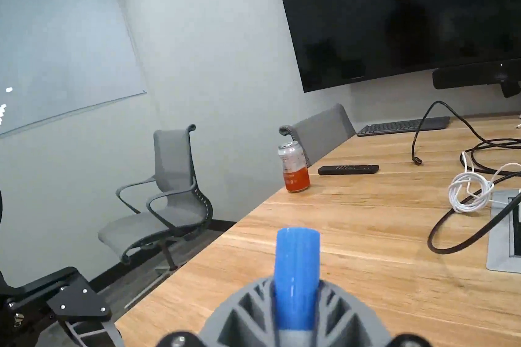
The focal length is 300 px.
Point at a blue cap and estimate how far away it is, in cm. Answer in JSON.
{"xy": [295, 277], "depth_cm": 9.9}
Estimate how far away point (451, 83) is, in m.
0.985
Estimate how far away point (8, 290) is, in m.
0.140
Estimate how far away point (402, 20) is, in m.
0.968
